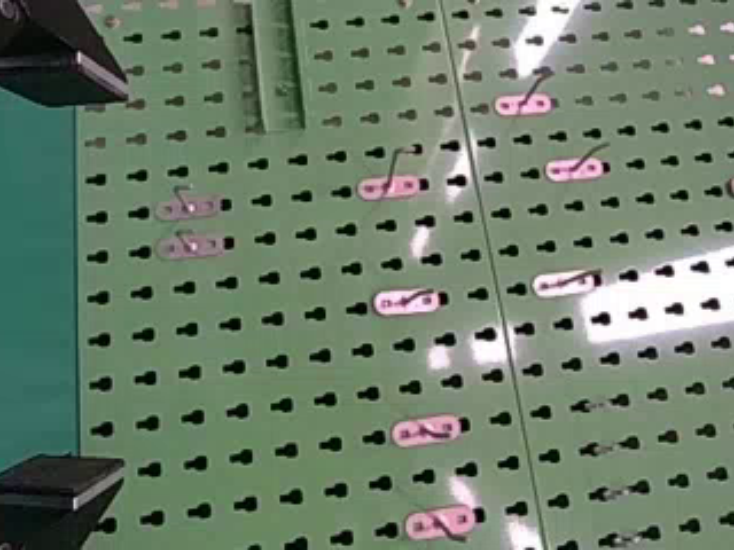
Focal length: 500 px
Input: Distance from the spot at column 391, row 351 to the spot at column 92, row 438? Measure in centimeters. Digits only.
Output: 33.8
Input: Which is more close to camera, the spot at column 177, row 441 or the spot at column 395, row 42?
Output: spot at column 177, row 441
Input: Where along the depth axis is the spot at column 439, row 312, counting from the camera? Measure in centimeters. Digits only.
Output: 59.1
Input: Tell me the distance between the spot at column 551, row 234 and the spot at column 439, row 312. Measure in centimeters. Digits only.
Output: 18.1
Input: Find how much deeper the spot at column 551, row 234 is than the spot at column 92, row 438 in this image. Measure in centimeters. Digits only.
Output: 10.7
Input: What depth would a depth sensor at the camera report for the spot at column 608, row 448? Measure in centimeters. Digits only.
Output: 58.2
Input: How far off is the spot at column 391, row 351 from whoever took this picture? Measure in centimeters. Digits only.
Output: 57.5
